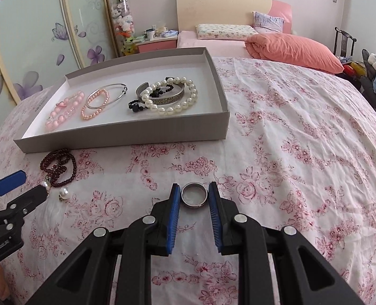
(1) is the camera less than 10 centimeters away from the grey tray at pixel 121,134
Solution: no
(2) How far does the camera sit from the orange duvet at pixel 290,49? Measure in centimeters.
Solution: Approximately 72.0 centimeters.
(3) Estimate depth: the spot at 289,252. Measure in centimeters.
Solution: I'd estimate 4.8 centimeters.
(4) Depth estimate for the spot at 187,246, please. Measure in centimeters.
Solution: Its depth is about 10.2 centimeters.
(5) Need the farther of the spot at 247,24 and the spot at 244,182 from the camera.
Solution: The spot at 247,24 is more distant.
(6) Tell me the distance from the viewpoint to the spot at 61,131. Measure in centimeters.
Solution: Roughly 13.8 centimeters.
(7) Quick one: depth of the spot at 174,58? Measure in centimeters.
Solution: Close to 26.9 centimeters.
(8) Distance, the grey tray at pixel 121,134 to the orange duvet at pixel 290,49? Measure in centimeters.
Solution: Best guess: 109.9 centimeters.
